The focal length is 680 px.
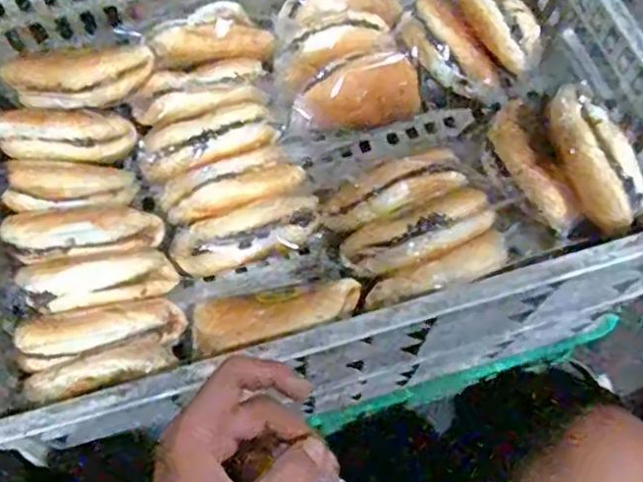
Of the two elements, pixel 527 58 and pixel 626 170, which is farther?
pixel 527 58

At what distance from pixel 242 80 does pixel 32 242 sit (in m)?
0.260

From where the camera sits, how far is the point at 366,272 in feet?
1.978

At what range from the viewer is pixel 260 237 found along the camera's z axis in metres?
0.591

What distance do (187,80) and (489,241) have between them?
334mm

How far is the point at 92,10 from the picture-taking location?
0.676 metres

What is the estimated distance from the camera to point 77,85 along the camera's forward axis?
0.628m

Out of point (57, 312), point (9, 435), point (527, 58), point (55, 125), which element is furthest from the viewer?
point (527, 58)

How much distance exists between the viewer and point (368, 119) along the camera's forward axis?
2.322 feet

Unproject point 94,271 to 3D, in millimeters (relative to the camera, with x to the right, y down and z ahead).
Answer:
(-195, 26, 575)

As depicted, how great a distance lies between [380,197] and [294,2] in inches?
10.07

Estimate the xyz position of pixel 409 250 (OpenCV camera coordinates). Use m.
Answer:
(0.075, 0.008, 0.581)

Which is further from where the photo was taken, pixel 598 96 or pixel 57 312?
pixel 598 96

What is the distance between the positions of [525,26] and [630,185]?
0.202 meters

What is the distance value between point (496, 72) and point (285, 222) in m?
0.296

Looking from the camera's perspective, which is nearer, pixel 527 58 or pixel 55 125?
pixel 55 125

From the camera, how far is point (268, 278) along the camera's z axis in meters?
0.664

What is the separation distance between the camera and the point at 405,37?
693mm

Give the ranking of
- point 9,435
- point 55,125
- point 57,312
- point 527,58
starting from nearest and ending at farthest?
point 9,435, point 57,312, point 55,125, point 527,58

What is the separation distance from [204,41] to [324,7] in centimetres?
12.9

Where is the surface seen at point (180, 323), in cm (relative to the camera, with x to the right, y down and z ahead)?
(-12.9, 7.5, 61.2)

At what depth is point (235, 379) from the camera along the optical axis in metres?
0.342

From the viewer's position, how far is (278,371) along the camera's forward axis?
35.0 centimetres
